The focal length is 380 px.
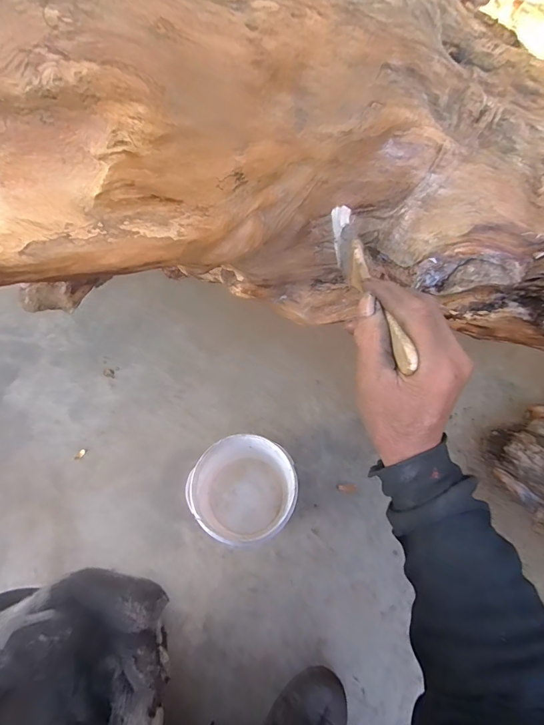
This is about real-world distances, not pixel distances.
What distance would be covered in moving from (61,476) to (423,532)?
0.656 metres

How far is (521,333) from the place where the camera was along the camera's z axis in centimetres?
50.9

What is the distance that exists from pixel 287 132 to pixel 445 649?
40.3 cm

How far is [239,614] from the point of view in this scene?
24.75 inches

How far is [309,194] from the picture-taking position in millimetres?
367

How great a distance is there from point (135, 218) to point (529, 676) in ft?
1.259

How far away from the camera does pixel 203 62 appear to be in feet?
0.703

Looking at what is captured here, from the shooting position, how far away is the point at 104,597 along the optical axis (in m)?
0.207

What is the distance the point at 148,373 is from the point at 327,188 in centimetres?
57.0

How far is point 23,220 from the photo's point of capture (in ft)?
0.634

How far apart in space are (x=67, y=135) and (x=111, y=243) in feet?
0.208

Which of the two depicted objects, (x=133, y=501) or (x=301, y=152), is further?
(x=133, y=501)

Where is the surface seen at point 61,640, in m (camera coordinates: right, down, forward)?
(-0.104, 0.137, 0.185)

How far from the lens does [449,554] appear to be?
271mm

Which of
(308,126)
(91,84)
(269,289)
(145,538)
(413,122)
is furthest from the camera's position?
(145,538)

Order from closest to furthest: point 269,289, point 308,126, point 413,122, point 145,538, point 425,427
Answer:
point 425,427
point 308,126
point 413,122
point 269,289
point 145,538

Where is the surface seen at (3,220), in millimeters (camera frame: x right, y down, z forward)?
(-134, -71, 187)

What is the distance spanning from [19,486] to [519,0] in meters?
1.234

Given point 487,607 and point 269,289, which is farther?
point 269,289

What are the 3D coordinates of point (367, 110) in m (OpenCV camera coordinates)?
(0.078, -0.206, 0.308)

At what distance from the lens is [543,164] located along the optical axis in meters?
0.367

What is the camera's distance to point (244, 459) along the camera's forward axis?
0.699 meters

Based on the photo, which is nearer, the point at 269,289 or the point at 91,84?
the point at 91,84
